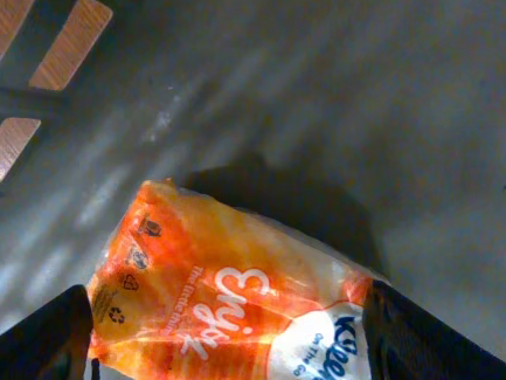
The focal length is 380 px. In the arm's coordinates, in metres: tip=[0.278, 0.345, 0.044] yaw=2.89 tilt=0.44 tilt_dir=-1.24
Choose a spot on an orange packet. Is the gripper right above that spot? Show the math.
Orange packet: at (227, 299)
Spot straight below the gripper: (227, 304)
Gap right in the picture ≈ 0.001 m
Gap up in the picture ≈ 0.003 m
Picture right, in the arm's axes = (cos(yaw), sin(yaw)) = (cos(2.89), sin(2.89)) = (-0.969, 0.249)
Picture up, in the arm's axes = (-sin(yaw), cos(yaw)) = (-0.249, -0.969)
Move = gap right · picture right + gap up · picture up = 0.001 · (-0.969, 0.249) + 0.003 · (-0.249, -0.969) = (-0.002, -0.003) m
Target = tip + move = (0.278, 0.345) + (-0.002, -0.003) = (0.276, 0.342) m
Distance to move = √((-0.002)² + (-0.003)²) = 0.004 m
Lined up (within 0.02 m)? 0.004 < 0.02, so yes
